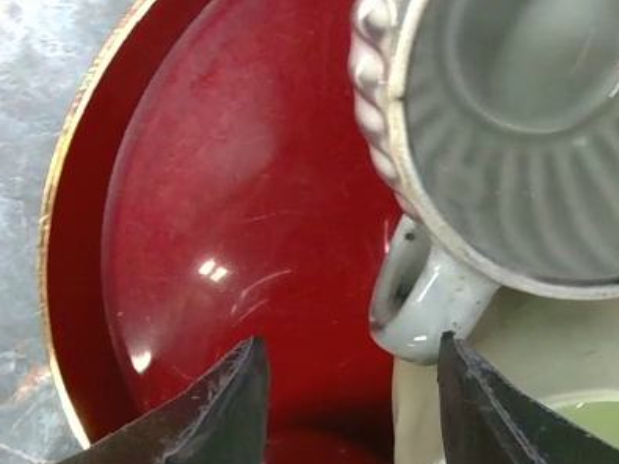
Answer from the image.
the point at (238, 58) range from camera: 20 centimeters
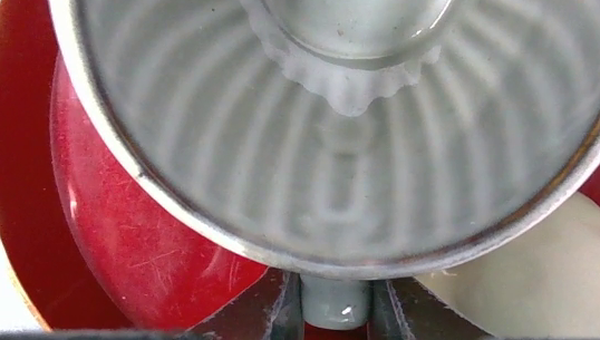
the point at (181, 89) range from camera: 10 centimeters
